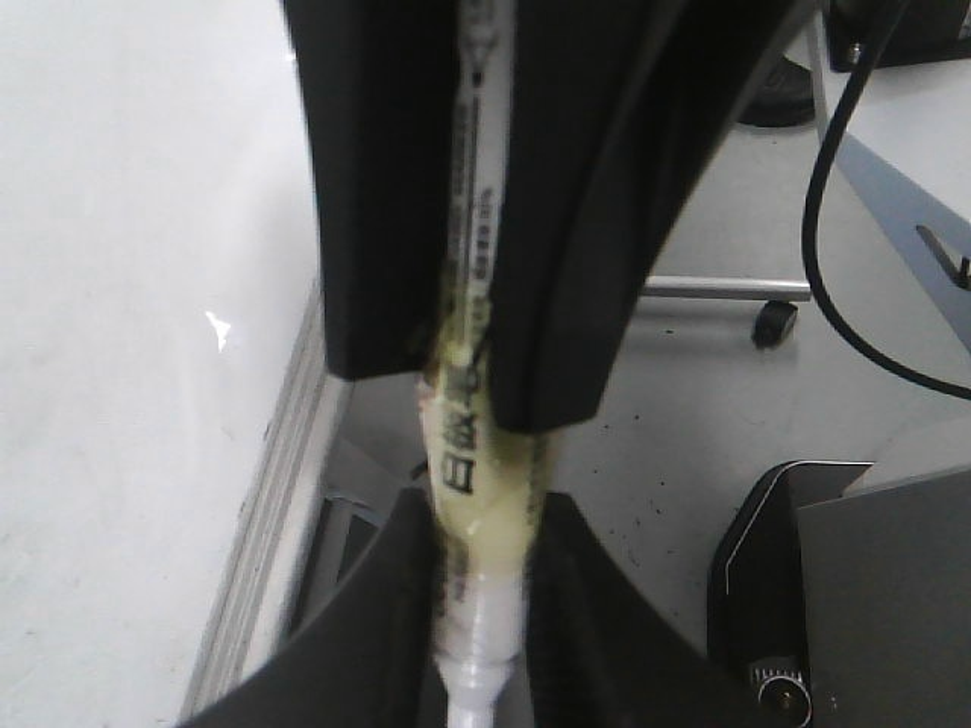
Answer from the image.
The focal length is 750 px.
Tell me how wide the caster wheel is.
I'd estimate 0.047 meters.
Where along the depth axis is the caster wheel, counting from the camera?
Its depth is about 0.971 meters.
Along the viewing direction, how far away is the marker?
0.090 meters.
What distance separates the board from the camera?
The depth is 0.196 meters.
